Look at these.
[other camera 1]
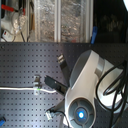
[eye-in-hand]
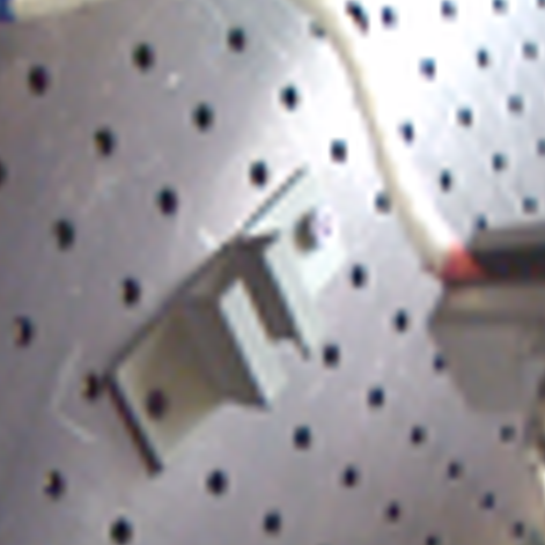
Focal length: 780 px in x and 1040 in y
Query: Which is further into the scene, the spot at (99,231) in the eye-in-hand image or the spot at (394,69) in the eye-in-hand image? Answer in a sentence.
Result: The spot at (394,69) in the eye-in-hand image lies farther out.
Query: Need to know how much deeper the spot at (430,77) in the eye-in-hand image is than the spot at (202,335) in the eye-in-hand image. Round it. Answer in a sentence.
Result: The spot at (430,77) in the eye-in-hand image is farther by 7cm.
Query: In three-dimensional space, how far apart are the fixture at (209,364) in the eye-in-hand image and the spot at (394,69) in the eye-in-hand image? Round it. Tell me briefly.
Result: 11cm or so.
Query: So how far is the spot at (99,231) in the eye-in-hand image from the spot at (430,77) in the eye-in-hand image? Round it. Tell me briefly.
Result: My estimate is 15cm.
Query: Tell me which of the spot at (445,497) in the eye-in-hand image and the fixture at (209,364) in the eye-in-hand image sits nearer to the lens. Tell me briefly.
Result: I'd say the fixture at (209,364) in the eye-in-hand image.
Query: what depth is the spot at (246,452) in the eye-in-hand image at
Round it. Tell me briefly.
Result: Maybe 25cm.
